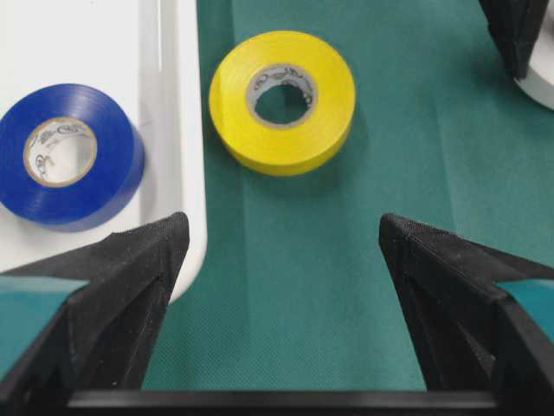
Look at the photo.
Q: Which lies at the greater depth: the surface at (397, 341) or the surface at (185, 250)?
1: the surface at (397, 341)
2: the surface at (185, 250)
A: 1
Q: Which lies at the greater depth: the surface at (97, 179) or the surface at (53, 42)?
1: the surface at (97, 179)
2: the surface at (53, 42)
A: 2
Q: Could you tell me how far apart the yellow tape @ (282, 100) and the surface at (140, 178) really are?
1: 0.145 m
2: 0.051 m
3: 0.086 m
4: 0.030 m
A: 3
Q: Looking at this photo, what's the depth of the yellow tape @ (282, 100)?
1: 0.980 m
2: 0.162 m
3: 0.296 m
4: 0.538 m
A: 3
